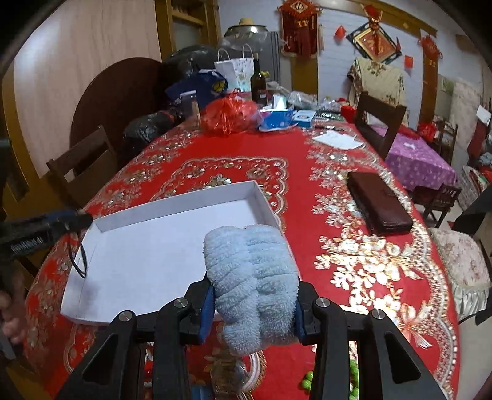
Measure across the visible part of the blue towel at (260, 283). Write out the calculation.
Real span ≈ 4.3 cm
Endpoints: (215, 295), (298, 274)
Span in pixels = sqrt((298 - 215)^2 + (295 - 274)^2) = 86 px
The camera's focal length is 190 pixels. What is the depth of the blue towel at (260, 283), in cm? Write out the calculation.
Distance = focal length * real span / span in pixels = 190 * 4.3 / 86 = 9.5 cm
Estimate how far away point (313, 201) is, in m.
0.32
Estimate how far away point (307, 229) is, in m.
0.28
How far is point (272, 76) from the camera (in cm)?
150.0
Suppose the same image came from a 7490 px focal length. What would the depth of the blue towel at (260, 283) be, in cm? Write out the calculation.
Distance = focal length * real span / span in pixels = 7490 * 4.3 / 86 = 374.5 cm
